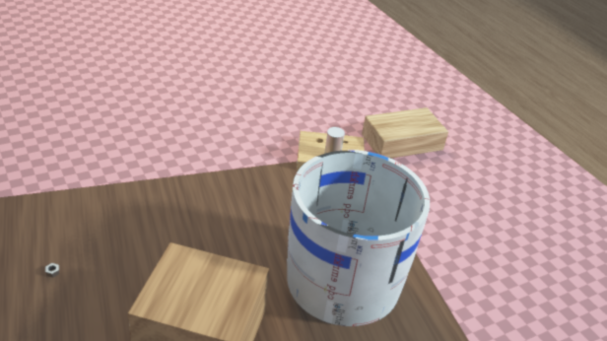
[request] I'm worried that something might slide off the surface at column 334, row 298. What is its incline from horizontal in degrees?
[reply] 87
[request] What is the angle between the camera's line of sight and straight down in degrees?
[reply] 52
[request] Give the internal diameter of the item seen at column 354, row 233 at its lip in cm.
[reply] 9
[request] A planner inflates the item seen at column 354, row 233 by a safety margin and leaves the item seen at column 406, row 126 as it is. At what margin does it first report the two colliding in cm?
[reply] 13
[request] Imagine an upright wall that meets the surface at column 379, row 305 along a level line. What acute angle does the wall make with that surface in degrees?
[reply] 4
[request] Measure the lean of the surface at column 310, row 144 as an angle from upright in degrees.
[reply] 89
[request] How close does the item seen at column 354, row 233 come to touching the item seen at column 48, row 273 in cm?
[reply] 18
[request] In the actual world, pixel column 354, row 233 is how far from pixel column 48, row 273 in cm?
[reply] 25
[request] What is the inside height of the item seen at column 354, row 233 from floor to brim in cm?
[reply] 9
